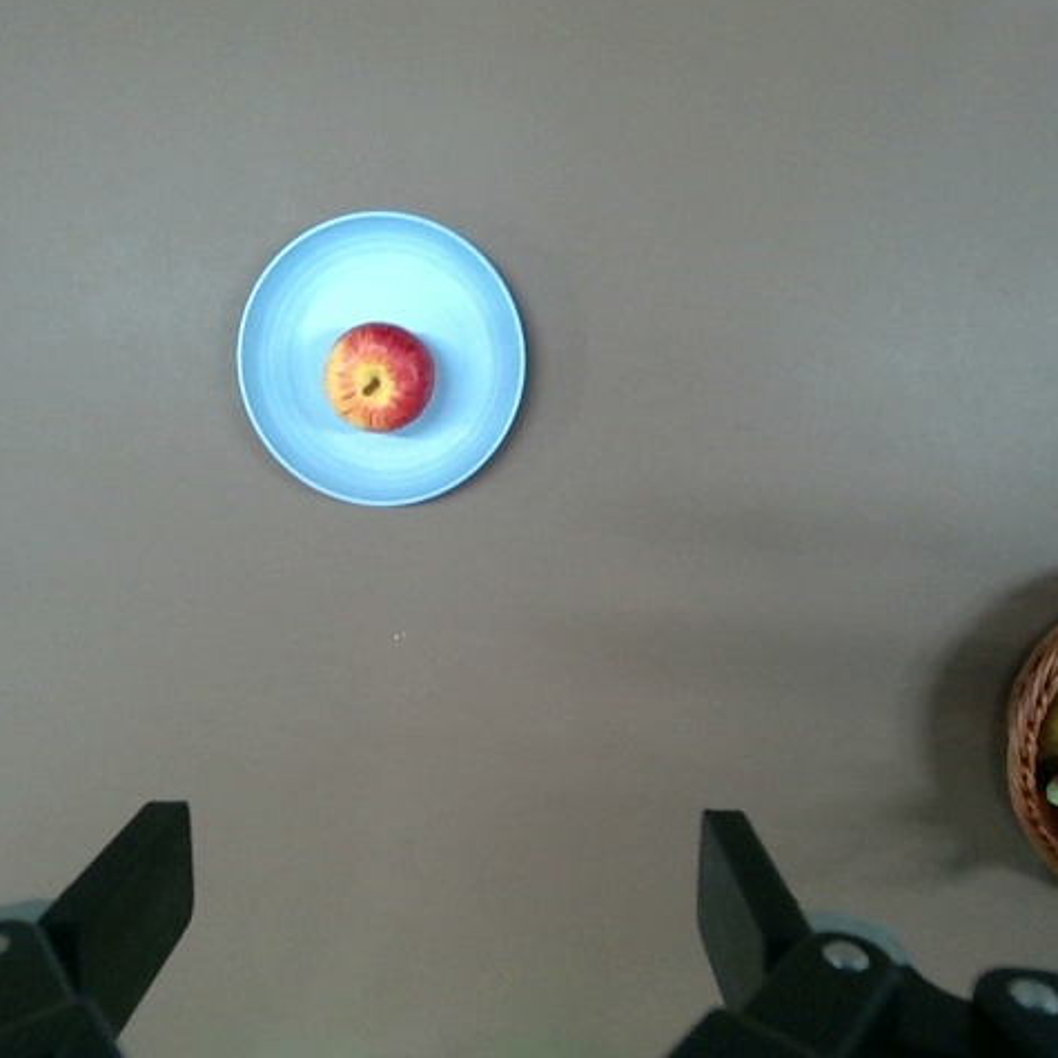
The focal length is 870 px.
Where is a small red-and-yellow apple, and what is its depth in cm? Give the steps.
Location: (377, 379)
Edge pixels: (324, 377), (433, 377)
Size in the image = 433 − 324 = 109 px
True size ≈ 7.0 cm
Distance from the camera = focal length × true size ÷ size in the image = 870 × 7.0 ÷ 109 = 55.9 cm
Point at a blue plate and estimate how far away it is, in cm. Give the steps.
Location: (397, 268)
Edge pixels: (380, 212), (380, 504)
Size in the image = 504 − 212 = 292 px
True size ≈ 19.9 cm
Distance from the camera = focal length × true size ÷ size in the image = 870 × 19.9 ÷ 292 = 59.3 cm
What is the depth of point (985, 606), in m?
0.635
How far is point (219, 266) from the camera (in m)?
0.610
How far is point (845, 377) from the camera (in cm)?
61.1
